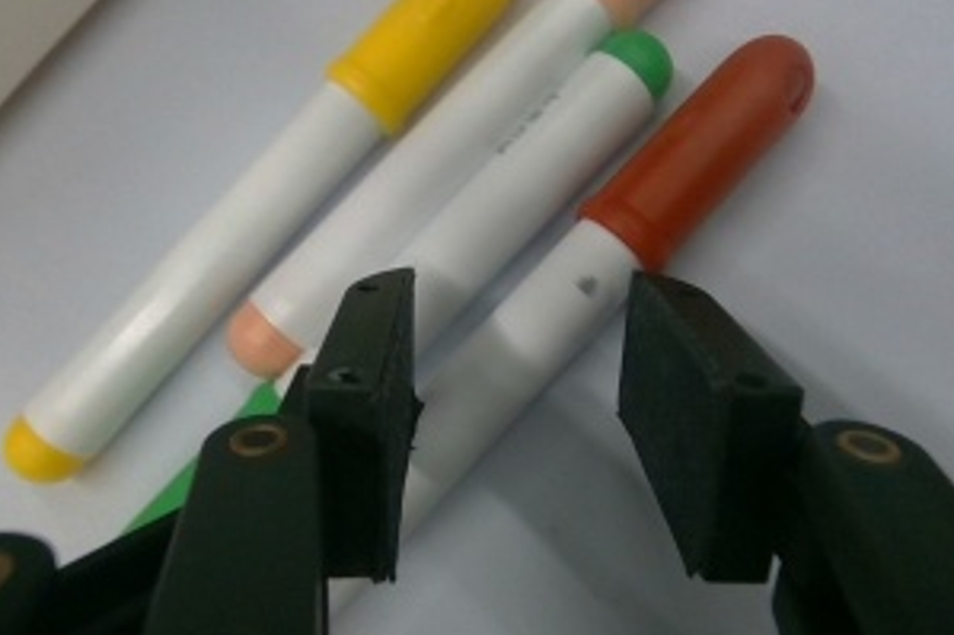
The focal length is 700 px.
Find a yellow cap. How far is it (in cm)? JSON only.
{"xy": [432, 27], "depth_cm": 12.9}
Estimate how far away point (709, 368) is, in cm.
7.0
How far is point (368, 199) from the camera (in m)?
0.123
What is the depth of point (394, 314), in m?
0.084
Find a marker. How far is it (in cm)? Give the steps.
Pixel: (400, 59)
Edges: (242, 175), (298, 228)
Size in pixels = sqrt((298 - 242)**2 + (228 - 175)**2) = 77 px
Real size ~ 1.4 cm
Depth = focal length * real size / size in pixels = 700 * 1.4 / 77 = 12.7 cm
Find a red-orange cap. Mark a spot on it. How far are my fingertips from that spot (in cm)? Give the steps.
Where the fingertips would meet: at (507, 315), depth ~ 11.2 cm
Red-orange cap: at (671, 186), depth ~ 11.4 cm
Ahead = object depth - fingertip depth = 11.4 - 11.2 = 0.2 cm
Right of the fingertips ~ 2.7 cm
Down from the fingertips ~ -2.1 cm
Total distance = sqrt(ahead**2 + right**2 + down**2) = sqrt(0.2**2 + 2.7**2 + (-2.1)**2) = 3.4 cm
